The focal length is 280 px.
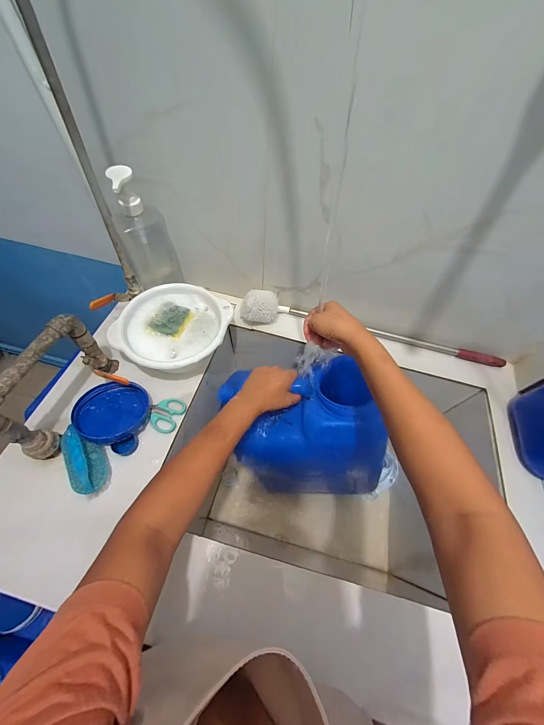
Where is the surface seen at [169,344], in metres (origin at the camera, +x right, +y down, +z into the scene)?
(-0.200, -0.035, 0.543)

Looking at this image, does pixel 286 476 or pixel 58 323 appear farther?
pixel 286 476

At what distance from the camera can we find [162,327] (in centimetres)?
55.5

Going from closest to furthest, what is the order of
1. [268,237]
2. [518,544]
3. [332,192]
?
[518,544] → [332,192] → [268,237]

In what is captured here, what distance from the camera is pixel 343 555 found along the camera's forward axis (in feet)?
2.539

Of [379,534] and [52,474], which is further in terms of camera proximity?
[379,534]

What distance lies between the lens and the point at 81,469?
43.3 cm

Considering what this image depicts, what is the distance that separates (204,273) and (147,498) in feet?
1.588

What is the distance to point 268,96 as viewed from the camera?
1.230 ft

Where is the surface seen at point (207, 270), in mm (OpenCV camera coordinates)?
(-148, -210, 635)

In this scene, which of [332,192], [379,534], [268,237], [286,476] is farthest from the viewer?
[379,534]

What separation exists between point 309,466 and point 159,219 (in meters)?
0.585

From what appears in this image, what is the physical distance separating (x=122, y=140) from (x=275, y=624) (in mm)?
798

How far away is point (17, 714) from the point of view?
15.8 cm

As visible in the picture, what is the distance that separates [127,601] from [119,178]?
53.4 centimetres

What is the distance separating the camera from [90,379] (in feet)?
1.830

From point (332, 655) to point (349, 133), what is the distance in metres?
0.717

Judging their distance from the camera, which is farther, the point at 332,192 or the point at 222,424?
the point at 332,192

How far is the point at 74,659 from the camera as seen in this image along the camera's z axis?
0.185 metres

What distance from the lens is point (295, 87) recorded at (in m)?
0.362

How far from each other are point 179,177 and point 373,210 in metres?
0.364

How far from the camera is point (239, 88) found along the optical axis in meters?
0.397

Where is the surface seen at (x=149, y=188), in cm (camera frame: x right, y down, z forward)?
(-23.8, -33.8, 53.7)
